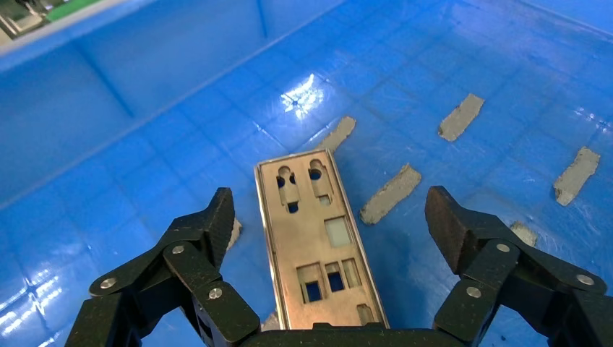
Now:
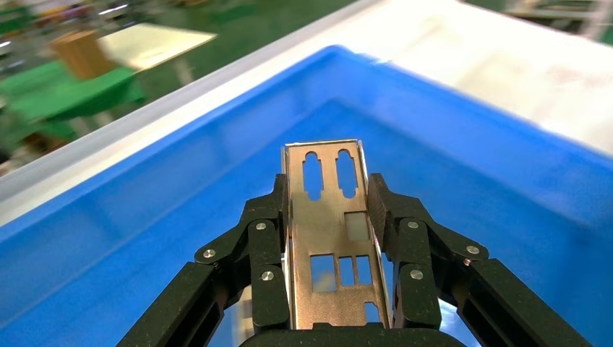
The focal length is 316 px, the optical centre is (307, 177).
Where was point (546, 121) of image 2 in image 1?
out of view
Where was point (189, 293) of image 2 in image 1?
on the gripper
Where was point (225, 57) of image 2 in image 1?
out of view
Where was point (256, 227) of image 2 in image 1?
on the gripper
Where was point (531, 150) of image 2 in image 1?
out of view
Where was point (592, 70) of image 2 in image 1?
out of view
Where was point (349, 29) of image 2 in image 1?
out of view
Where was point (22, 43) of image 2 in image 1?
out of view
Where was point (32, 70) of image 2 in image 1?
out of view
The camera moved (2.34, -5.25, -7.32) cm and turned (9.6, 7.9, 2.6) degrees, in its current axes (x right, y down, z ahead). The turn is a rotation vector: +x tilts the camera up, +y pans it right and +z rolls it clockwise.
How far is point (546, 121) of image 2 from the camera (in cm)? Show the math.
Same point in image 1: out of view, so can't triangulate
Depth by eye ≈ 42.5 cm
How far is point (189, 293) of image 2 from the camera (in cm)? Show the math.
Same point in image 1: it moves with the camera, so can't triangulate
Depth by eye ≈ 9.0 cm
